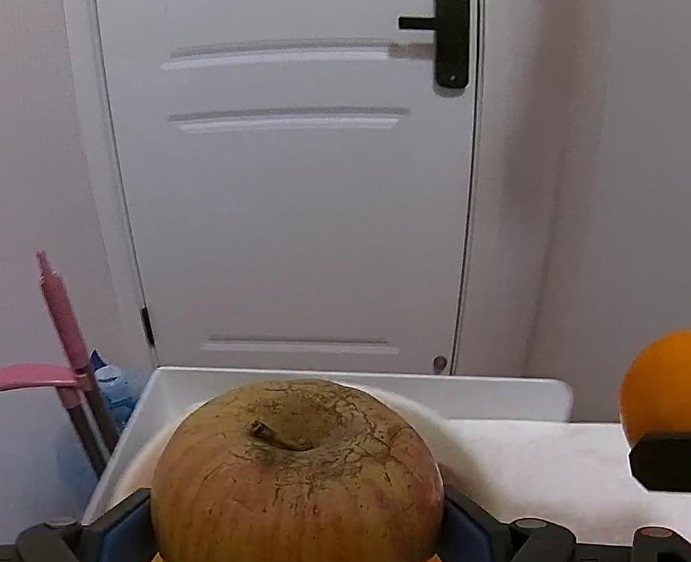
Tell me how far into the scene the spot at <673, 429> sits, measured from the camera.
Options: 27 centimetres | 15 centimetres | 5 centimetres | 8 centimetres
15 centimetres
Estimate the real-world distance between the spot at <313, 28> and the spot at <501, 55>.
Options: 37 centimetres | 18 centimetres
37 centimetres
Estimate the distance between the camera and the spot at <671, 201>.
Options: 21 centimetres | 70 centimetres | 39 centimetres
70 centimetres
Estimate depth: the spot at <578, 397>.
Options: 49 centimetres | 213 centimetres | 102 centimetres
102 centimetres
Straight-line distance, the spot at <671, 201> to the spot at <161, 42>?
Options: 159 centimetres | 96 centimetres | 435 centimetres | 263 centimetres
96 centimetres
